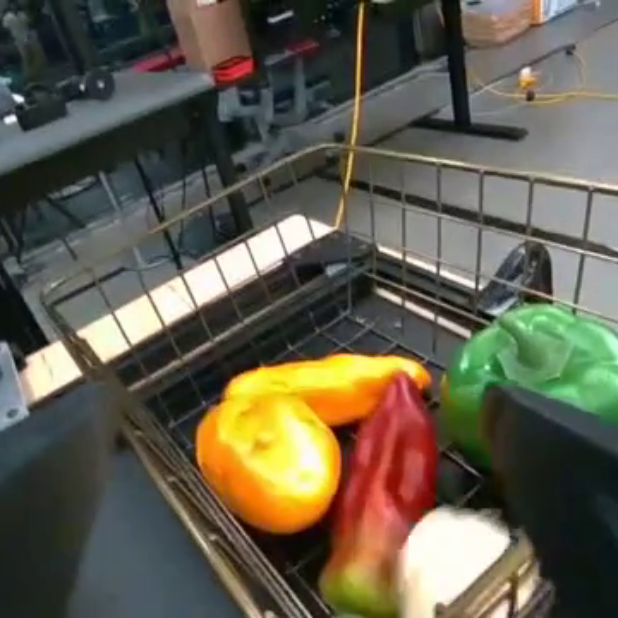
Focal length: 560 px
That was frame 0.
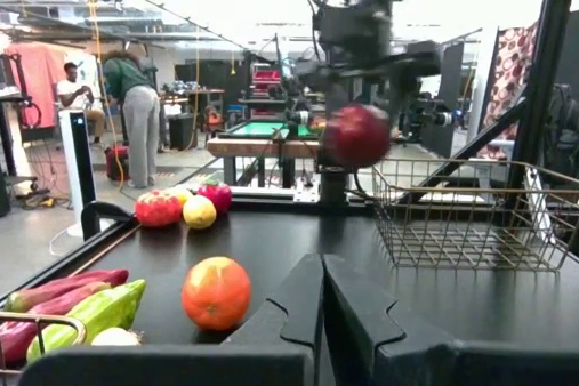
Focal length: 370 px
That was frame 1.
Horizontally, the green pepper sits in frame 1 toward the left.
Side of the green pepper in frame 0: right.
